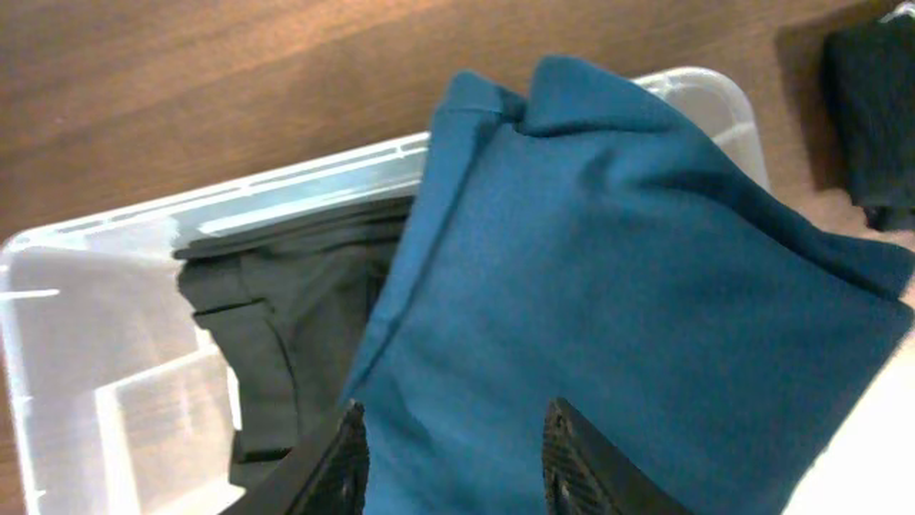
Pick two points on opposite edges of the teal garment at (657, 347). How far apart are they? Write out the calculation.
True size ≈ 18.7 cm
Opposite edges: (394, 261), (848, 410)
Size in pixels = √((848 − 394)² + (410 − 261)²) = 478 px
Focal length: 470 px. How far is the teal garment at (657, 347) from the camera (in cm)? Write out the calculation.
Depth = focal length × true size / size in pixels = 470 × 18.7 / 478 = 18.4 cm
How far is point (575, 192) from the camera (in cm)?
18.5
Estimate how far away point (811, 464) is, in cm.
16.4
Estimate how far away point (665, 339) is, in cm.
17.9
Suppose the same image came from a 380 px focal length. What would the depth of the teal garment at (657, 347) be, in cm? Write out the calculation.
Depth = focal length × true size / size in pixels = 380 × 18.7 / 478 = 14.9 cm
